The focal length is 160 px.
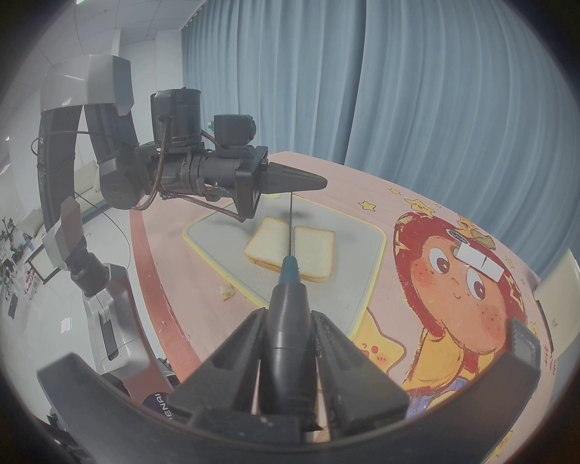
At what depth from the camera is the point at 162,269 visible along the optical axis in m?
0.16

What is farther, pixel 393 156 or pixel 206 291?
pixel 393 156

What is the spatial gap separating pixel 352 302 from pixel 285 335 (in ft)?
0.34

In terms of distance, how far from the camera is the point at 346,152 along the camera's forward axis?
921mm

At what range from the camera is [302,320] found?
0.223ft

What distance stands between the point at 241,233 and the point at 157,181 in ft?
0.40

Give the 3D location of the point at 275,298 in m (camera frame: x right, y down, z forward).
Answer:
(-0.008, 0.034, 0.078)

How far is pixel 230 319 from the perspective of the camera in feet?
0.41

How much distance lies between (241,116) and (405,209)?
1.161 feet

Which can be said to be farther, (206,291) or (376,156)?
(376,156)

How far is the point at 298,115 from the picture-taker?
100.5 cm

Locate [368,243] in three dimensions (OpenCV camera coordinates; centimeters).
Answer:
(11.0, 1.5, 20.8)

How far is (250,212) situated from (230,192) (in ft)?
0.10

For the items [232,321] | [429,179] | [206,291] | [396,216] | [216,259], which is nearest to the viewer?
[232,321]

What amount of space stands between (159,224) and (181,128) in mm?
180

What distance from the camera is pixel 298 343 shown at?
0.198 feet

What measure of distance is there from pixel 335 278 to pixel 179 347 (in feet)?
0.54

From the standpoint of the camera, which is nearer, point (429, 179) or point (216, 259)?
point (216, 259)

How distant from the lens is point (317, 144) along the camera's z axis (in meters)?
1.02

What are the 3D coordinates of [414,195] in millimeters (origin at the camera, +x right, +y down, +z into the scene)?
(345, -103, 363)

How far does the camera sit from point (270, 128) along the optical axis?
1.23 metres

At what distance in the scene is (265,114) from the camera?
1188 mm

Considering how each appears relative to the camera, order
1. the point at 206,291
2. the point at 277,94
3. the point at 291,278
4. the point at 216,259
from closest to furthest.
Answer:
the point at 291,278, the point at 206,291, the point at 216,259, the point at 277,94
